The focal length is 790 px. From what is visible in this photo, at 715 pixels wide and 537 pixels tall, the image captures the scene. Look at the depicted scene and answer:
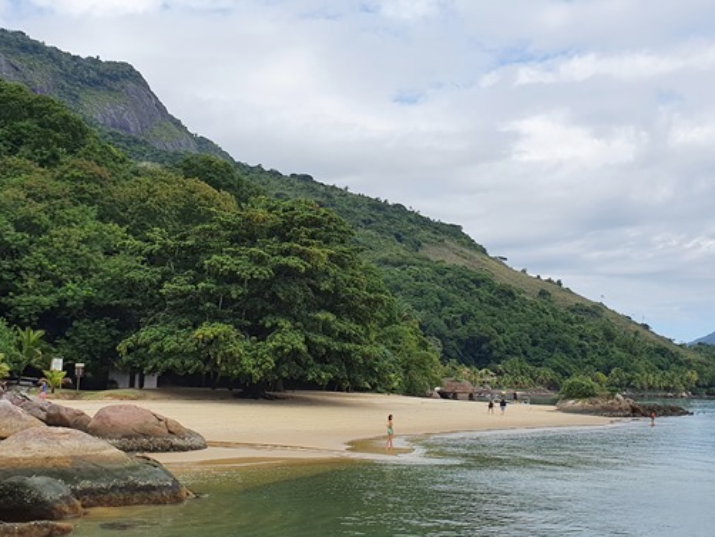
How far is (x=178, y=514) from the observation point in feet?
52.4

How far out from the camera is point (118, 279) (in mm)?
48368

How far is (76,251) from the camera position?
50.1 meters

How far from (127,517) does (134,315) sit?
115 feet

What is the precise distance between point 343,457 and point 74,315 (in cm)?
2753

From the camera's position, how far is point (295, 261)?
152ft

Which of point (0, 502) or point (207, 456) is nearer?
point (0, 502)

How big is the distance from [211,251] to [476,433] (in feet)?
64.8

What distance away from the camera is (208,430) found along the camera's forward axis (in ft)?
107

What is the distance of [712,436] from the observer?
49.2m

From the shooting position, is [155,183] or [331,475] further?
[155,183]

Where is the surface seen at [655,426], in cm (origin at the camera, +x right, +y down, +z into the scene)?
(2208, 1167, 5840)

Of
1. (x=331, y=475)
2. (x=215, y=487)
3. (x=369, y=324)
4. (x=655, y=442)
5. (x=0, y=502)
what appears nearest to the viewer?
(x=0, y=502)

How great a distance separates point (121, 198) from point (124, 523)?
2073 inches

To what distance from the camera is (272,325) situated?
45809 millimetres

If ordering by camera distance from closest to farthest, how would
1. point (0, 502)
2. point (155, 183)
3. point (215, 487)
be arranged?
point (0, 502) → point (215, 487) → point (155, 183)

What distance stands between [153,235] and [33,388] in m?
13.4

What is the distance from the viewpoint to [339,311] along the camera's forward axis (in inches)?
1952

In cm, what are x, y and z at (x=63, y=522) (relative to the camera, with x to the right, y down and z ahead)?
(-531, 457, 1476)

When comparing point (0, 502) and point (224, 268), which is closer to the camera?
point (0, 502)

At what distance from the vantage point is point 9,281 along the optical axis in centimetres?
4803

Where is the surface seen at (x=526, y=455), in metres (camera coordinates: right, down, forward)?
(6.87, 7.56, 32.35)

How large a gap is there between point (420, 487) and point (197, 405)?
22.4 metres
